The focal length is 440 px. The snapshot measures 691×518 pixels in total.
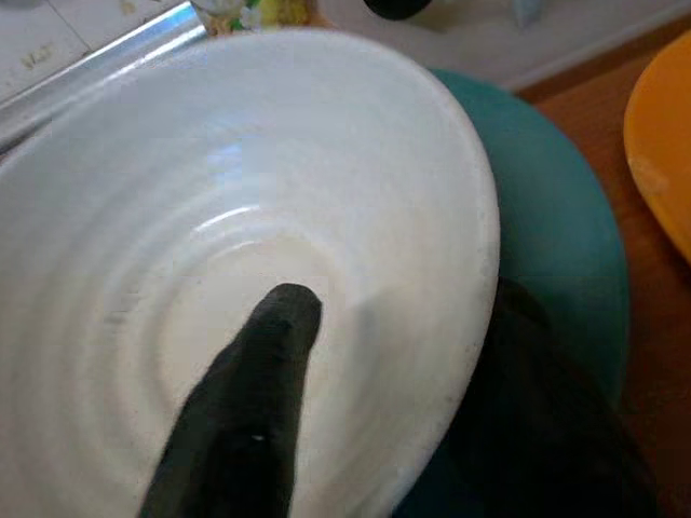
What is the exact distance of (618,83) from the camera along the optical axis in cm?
17.9

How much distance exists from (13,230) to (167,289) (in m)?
0.053

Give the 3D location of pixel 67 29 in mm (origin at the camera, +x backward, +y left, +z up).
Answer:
(-434, 276, 224)

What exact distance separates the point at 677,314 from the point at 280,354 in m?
0.115

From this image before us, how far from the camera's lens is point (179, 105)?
16.0 cm

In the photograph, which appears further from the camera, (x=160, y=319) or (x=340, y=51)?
(x=160, y=319)

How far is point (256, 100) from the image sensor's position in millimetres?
157

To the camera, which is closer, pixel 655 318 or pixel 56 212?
pixel 655 318

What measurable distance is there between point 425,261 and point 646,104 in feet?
0.371

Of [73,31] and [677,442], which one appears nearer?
[677,442]

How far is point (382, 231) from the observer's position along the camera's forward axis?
13.0cm

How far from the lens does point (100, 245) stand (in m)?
0.162

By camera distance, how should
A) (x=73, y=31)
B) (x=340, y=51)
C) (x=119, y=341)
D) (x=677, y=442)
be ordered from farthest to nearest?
(x=73, y=31), (x=119, y=341), (x=340, y=51), (x=677, y=442)

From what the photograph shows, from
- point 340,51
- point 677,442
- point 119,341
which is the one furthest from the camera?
point 119,341

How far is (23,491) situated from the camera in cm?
11.0

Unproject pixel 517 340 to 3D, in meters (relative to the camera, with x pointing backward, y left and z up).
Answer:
(-0.067, -0.027, -0.013)

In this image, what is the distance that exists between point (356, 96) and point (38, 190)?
11.5 cm

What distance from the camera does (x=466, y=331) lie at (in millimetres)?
70

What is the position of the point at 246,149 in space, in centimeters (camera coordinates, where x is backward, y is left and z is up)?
(-16.4, 3.7, 3.9)

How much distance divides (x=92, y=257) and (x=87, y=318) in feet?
0.075

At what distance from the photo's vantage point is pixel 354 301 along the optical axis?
13.2cm

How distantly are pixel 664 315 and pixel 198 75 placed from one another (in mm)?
167

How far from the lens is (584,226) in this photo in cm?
12.0
